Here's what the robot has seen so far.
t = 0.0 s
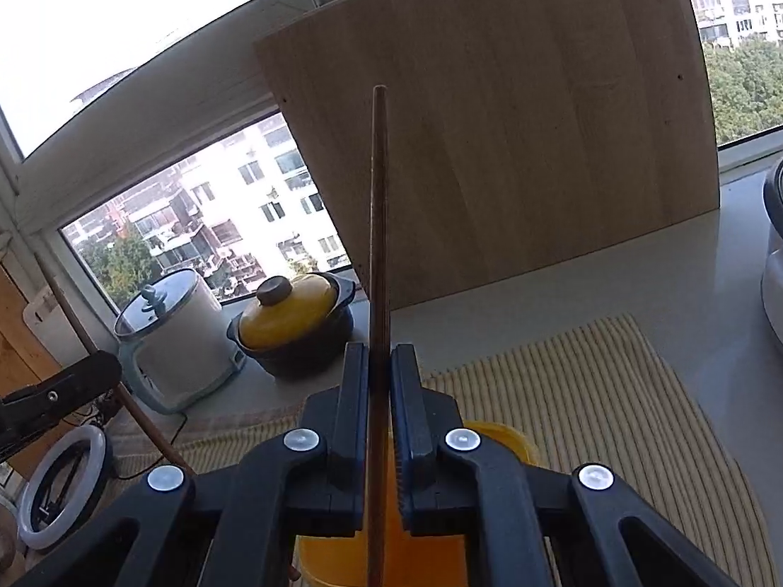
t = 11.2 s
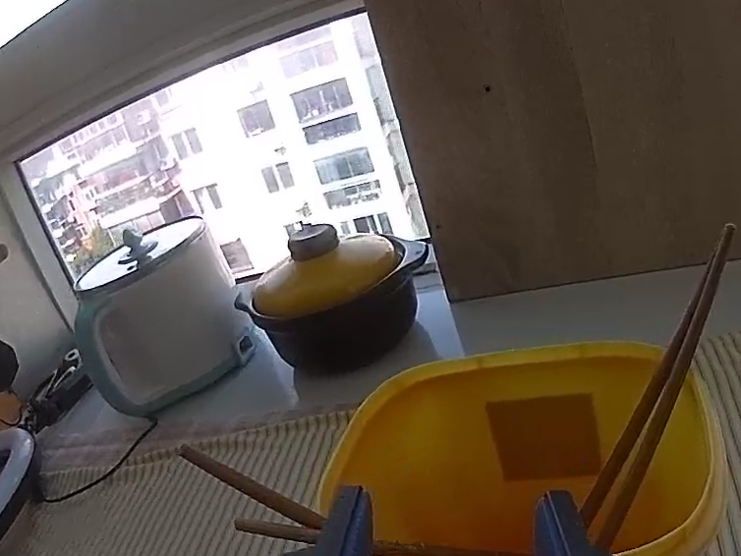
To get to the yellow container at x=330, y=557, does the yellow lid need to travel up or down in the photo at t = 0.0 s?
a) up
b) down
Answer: b
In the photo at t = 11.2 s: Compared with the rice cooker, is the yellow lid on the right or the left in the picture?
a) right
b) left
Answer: a
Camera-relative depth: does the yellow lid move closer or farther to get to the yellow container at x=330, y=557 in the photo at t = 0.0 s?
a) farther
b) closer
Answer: b
